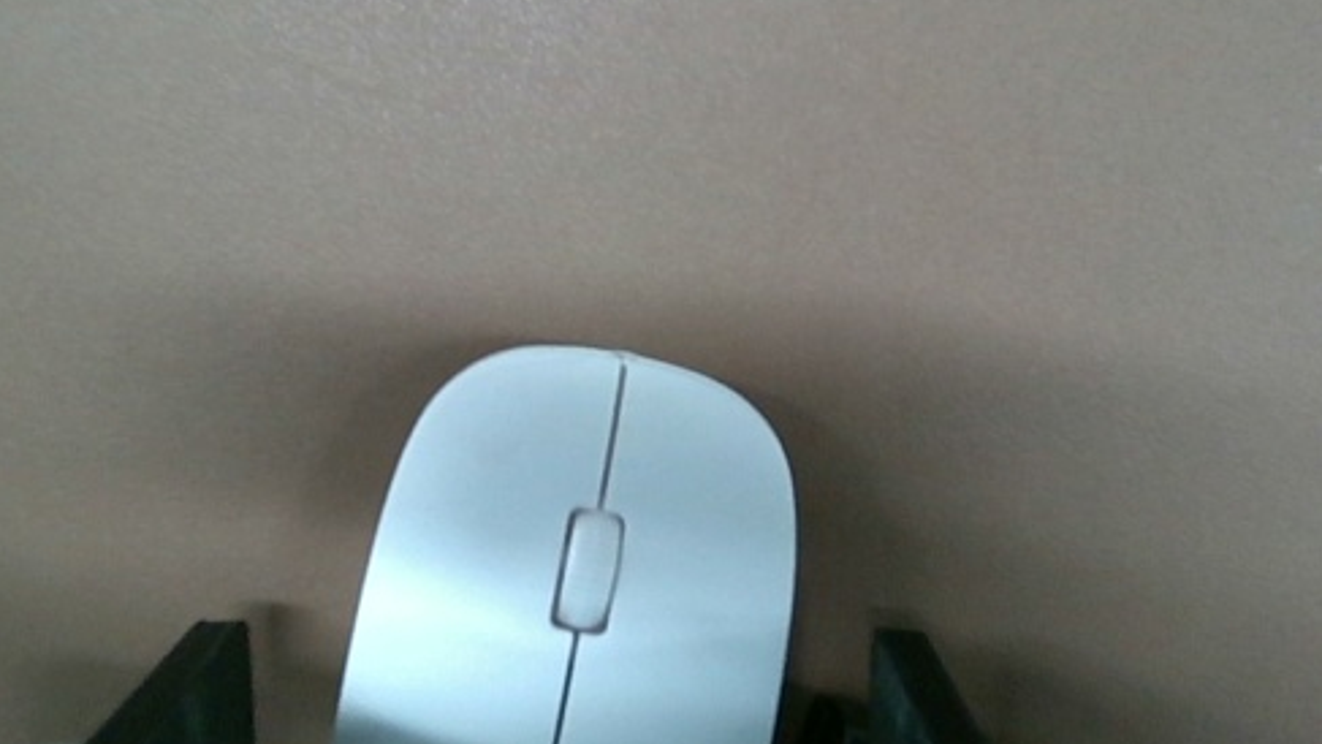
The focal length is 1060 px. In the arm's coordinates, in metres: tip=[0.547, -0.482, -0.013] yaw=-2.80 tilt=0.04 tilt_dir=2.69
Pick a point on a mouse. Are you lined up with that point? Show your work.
Mouse: at (565, 636)
Where the gripper would land: (561, 651)
Gap right in the image ≈ 0.002 m
Gap up in the image ≈ 0.014 m
Image right, in the arm's axes = (cos(yaw), sin(yaw)) = (cos(-2.80), sin(-2.80)) = (-0.942, -0.335)
Image up, in the arm's axes = (-sin(yaw), cos(yaw)) = (0.335, -0.942)
Move = gap right · image right + gap up · image up = 0.002 · (-0.942, -0.335) + 0.014 · (0.335, -0.942) = (0.003, -0.014) m
New position = tip + move = (0.547, -0.482) + (0.003, -0.014) = (0.550, -0.496) m
Length of the move = √(0.003² + (-0.014)²) = 0.014 m
Lined up (within 0.02 m)? 0.014 < 0.02, so yes
